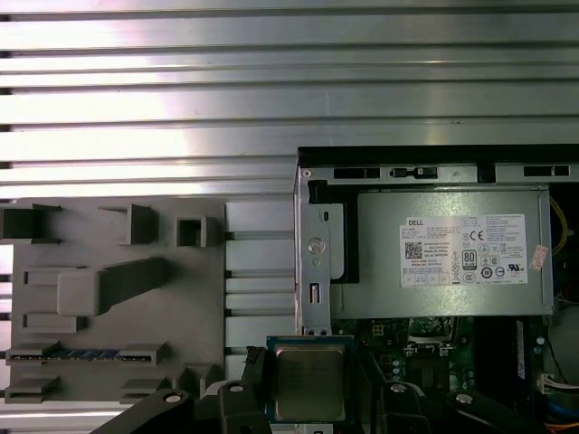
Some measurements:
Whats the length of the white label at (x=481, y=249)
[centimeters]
7.7 centimeters

